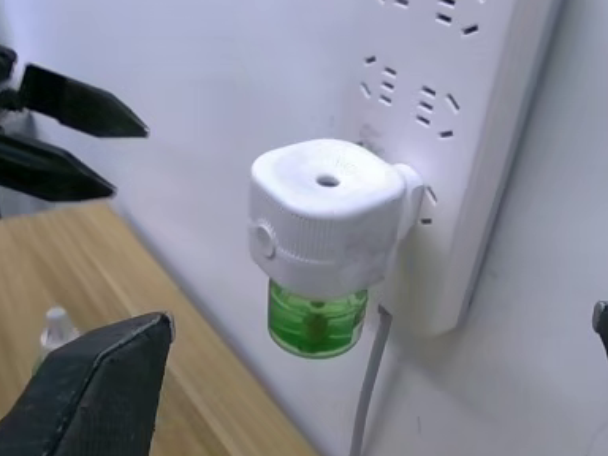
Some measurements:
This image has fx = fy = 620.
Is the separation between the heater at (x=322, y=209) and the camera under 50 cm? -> yes
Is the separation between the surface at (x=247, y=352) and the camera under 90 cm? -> yes
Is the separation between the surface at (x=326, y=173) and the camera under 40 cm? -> yes
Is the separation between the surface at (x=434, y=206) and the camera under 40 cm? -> yes
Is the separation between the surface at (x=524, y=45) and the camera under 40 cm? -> yes
